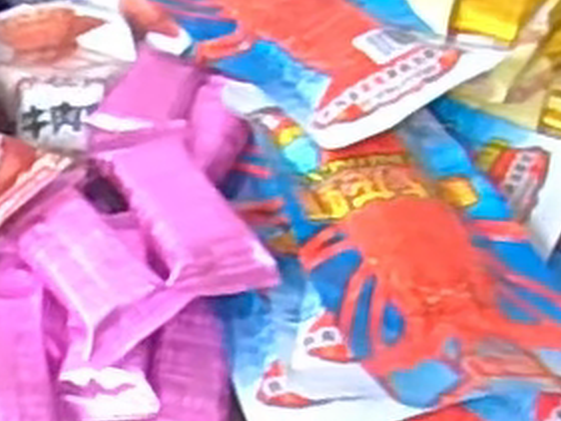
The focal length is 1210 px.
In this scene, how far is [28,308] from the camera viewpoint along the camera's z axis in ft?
1.504

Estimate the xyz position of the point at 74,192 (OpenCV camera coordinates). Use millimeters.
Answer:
(-83, -7, 483)

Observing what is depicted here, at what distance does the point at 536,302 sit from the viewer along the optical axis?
18.84 inches

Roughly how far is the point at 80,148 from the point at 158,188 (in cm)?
5.3

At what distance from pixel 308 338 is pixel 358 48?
149mm

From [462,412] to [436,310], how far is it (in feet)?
0.133

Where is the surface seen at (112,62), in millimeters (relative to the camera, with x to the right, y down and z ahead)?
(-80, -70, 571)

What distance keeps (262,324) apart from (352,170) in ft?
0.246

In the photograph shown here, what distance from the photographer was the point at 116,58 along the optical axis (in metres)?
0.578

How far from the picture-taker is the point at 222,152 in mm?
532

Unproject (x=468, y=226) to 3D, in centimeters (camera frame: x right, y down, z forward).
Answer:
(7.7, 0.7, 50.8)

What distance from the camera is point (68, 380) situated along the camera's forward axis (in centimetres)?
45.4

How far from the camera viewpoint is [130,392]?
45.2 cm

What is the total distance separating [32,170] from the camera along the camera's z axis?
0.484 meters

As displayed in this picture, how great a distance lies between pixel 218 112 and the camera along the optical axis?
1.782 feet

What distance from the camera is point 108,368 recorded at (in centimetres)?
44.9
